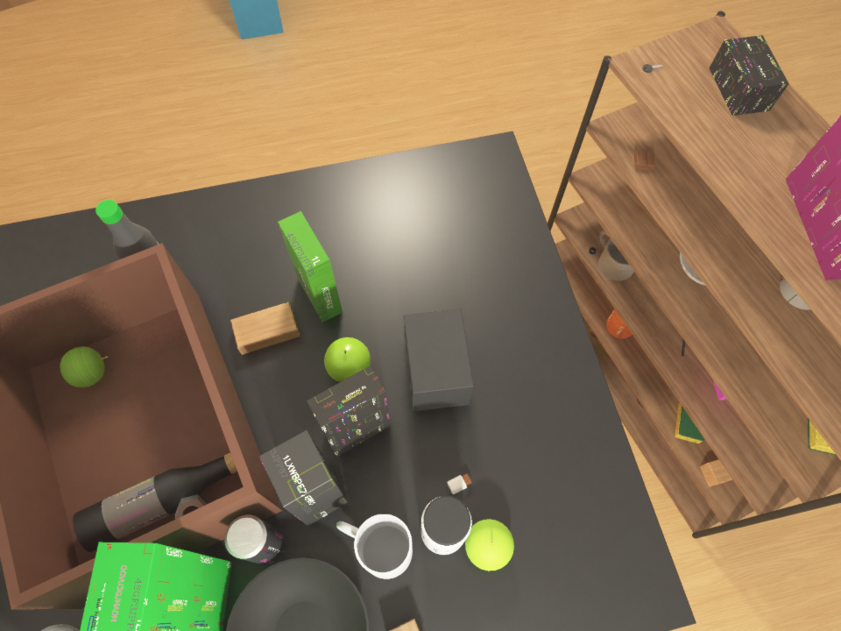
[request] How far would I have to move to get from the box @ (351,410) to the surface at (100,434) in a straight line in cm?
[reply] 44.3
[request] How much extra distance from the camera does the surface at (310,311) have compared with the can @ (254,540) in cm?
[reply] 28.0
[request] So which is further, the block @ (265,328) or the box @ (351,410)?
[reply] block
